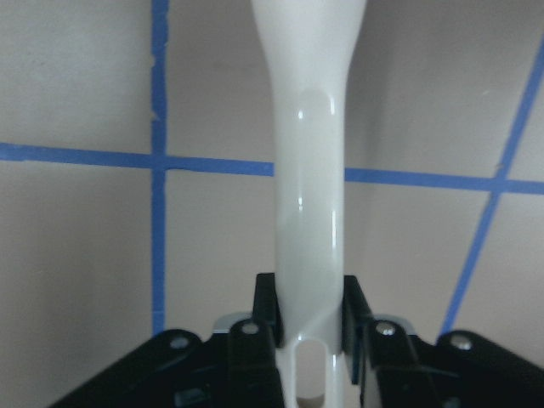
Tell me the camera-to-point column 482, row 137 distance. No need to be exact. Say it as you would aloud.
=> twenty-eight centimetres
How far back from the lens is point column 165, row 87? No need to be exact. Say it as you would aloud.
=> twenty-five centimetres
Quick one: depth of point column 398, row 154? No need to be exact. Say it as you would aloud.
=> twenty-eight centimetres
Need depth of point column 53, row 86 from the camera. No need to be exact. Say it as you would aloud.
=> twenty-four centimetres
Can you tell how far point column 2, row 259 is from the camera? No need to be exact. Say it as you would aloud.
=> twenty-eight centimetres
